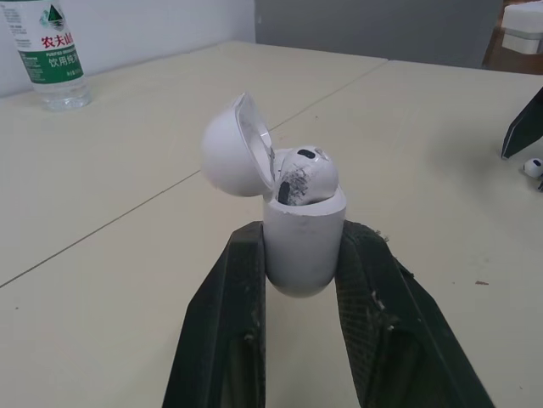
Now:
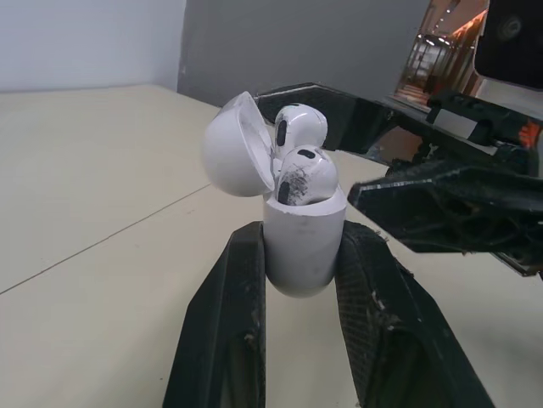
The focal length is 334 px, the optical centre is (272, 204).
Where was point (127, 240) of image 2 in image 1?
hidden
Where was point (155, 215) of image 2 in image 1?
hidden
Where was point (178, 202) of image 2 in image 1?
hidden
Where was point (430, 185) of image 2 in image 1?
moved
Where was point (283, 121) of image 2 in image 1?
moved
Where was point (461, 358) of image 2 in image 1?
on the gripper
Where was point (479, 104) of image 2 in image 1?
out of view
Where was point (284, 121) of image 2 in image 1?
moved
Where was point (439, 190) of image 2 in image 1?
moved
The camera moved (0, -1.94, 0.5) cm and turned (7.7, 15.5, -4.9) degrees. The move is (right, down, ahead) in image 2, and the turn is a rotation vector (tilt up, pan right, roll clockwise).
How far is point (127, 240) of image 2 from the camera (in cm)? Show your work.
In image 1: hidden, so can't triangulate
Estimated depth ~ 28.0 cm
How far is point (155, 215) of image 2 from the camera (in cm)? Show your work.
In image 1: hidden, so can't triangulate
Estimated depth ~ 32.5 cm
